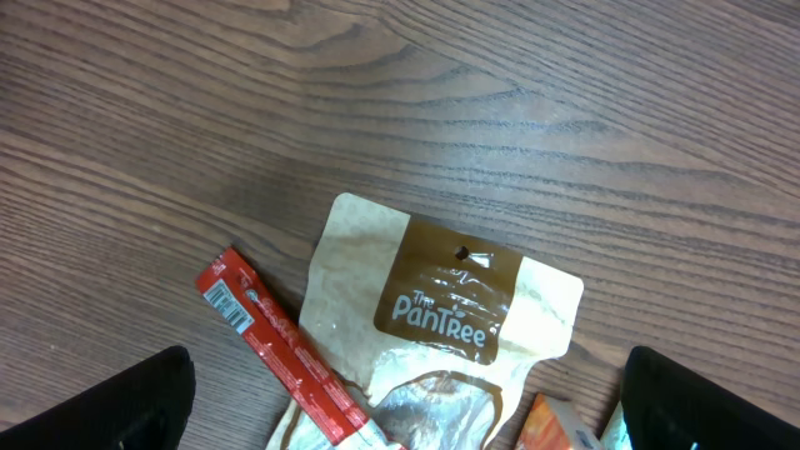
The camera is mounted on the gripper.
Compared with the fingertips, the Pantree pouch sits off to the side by 0.02 metres right.
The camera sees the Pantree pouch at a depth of 0.22 metres.
